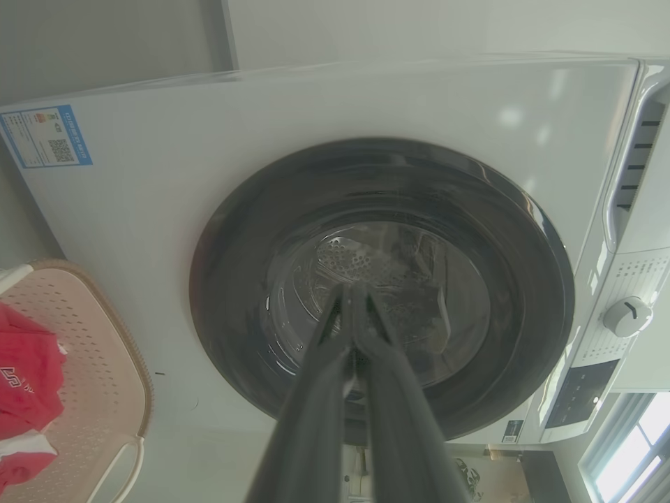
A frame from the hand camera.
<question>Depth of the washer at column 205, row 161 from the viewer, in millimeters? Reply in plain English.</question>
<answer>That's 398 millimeters.</answer>
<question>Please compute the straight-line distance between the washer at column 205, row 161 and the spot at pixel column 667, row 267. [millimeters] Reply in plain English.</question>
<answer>Just about 569 millimeters.</answer>
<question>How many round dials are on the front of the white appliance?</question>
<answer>There is one round dial.</answer>
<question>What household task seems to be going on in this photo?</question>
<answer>Someone seems to be doing the laundry.</answer>
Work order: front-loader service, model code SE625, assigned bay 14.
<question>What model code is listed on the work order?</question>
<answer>The model code listed is SE625.</answer>
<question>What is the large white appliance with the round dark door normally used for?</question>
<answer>It is normally used for washing clothes.</answer>
